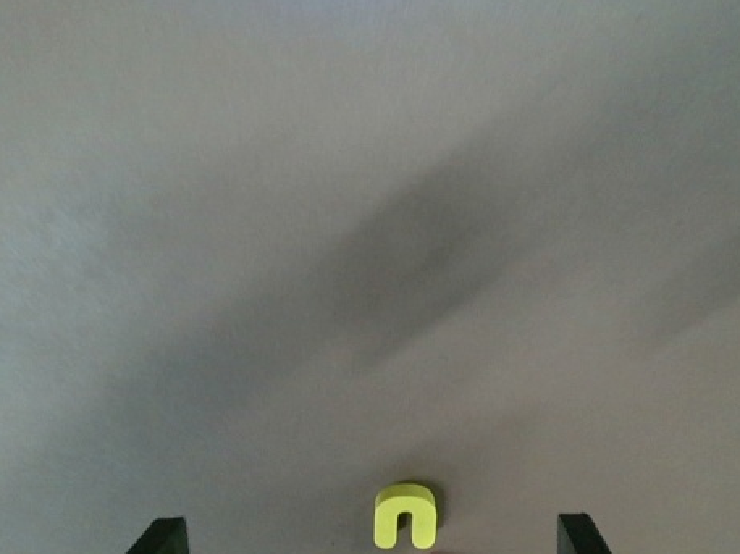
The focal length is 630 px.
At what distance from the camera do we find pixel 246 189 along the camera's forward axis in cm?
20.1

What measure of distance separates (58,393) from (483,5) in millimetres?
190

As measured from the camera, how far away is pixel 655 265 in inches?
8.08

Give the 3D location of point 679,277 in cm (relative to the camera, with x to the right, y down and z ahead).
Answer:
(10.6, 0.0, 20.6)

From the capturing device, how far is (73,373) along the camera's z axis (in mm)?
222

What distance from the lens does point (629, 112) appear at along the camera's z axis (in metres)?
0.19

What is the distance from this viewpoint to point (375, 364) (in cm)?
21.8

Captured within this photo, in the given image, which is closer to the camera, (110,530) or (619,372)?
(619,372)

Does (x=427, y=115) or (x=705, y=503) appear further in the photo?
(x=705, y=503)

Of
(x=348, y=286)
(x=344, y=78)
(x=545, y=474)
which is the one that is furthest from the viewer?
(x=545, y=474)

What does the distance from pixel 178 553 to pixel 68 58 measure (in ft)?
0.47

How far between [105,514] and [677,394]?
0.22 metres

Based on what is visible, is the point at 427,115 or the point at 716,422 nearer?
the point at 427,115

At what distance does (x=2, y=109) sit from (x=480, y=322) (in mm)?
162

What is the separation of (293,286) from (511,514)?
12.3 centimetres

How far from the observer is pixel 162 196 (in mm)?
202

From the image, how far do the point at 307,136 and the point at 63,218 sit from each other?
82mm

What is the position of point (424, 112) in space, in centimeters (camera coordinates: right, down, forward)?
(1.7, -5.0, 19.2)

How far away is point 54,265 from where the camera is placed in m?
0.21

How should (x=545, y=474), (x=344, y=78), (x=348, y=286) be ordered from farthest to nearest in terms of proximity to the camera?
(x=545, y=474), (x=348, y=286), (x=344, y=78)

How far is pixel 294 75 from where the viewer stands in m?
0.19

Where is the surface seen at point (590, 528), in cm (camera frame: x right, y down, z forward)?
(4.9, 5.6, 13.2)

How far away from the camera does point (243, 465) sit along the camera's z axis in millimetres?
232
